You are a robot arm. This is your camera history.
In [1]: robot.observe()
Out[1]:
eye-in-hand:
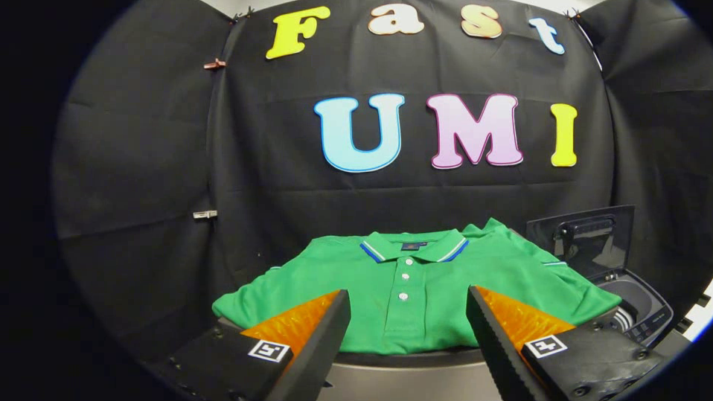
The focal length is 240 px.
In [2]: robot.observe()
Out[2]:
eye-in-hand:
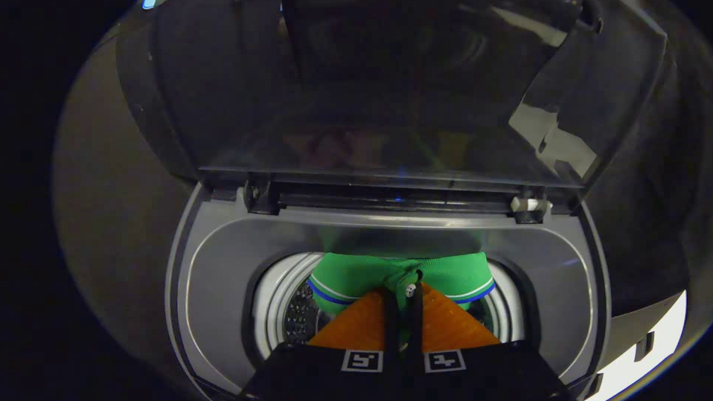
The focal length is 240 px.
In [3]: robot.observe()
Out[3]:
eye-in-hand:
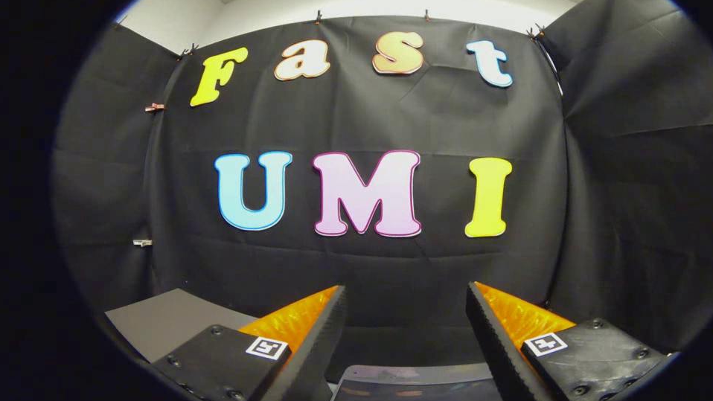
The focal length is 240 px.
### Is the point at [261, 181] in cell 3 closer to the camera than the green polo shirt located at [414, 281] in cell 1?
no

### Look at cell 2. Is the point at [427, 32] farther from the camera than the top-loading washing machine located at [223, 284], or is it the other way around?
the top-loading washing machine located at [223, 284]

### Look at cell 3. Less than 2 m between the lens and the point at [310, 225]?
yes

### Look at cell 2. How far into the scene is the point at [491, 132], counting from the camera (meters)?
0.141 m

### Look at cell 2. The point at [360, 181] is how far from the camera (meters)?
0.181 m

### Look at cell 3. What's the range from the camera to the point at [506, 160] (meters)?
0.679 m

